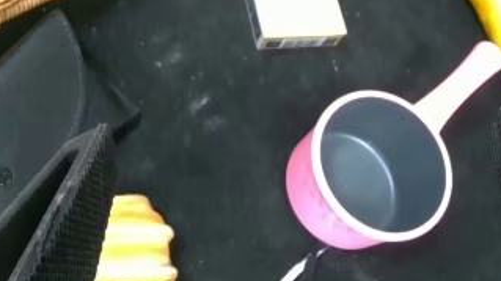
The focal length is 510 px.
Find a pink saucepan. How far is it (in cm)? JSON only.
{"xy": [368, 171], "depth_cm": 33.4}
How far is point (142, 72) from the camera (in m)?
0.311
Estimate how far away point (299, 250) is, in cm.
30.5
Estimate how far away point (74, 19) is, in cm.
30.9
